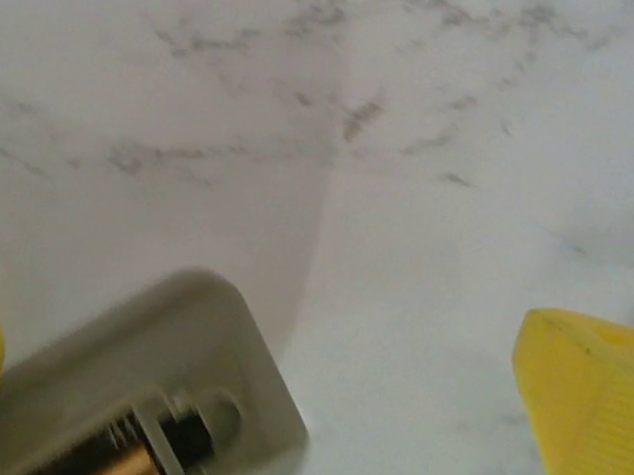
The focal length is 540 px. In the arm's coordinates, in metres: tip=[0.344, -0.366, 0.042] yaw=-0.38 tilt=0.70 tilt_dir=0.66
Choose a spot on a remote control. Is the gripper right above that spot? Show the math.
Remote control: at (188, 348)
Spot straight below the gripper: (240, 322)
Gap right in the image ~ -0.010 m
Gap up in the image ~ -0.004 m
Image right, in the arm's axes = (cos(yaw), sin(yaw)) = (cos(-0.38), sin(-0.38)) = (0.929, -0.371)
Image up, in the arm's axes = (-sin(yaw), cos(yaw)) = (0.371, 0.929)
Move = gap right * image right + gap up * image up = -0.010 * (0.929, -0.371) + (-0.004) * (0.371, 0.929) = (-0.011, 0.000) m
New position = tip + move = (0.344, -0.366) + (-0.011, 0.000) = (0.333, -0.366) m
Distance to move = sqrt((-0.011)**2 + 0.000**2) = 0.011 m
Lined up (within 0.02 m)? 0.011 < 0.02, so yes
